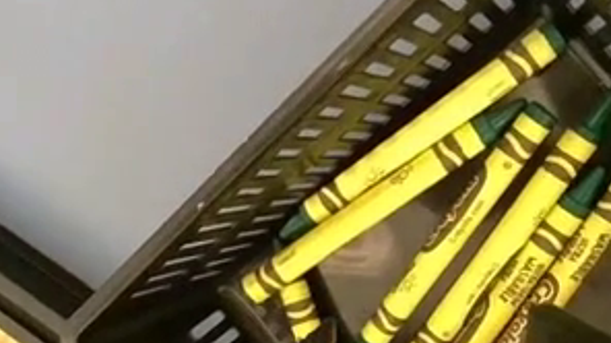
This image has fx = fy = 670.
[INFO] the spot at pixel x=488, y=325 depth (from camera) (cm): 16.9
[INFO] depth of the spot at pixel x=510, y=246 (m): 0.166
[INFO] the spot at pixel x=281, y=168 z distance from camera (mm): 157
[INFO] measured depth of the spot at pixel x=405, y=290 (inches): 7.3
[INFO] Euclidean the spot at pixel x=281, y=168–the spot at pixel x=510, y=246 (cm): 6.1
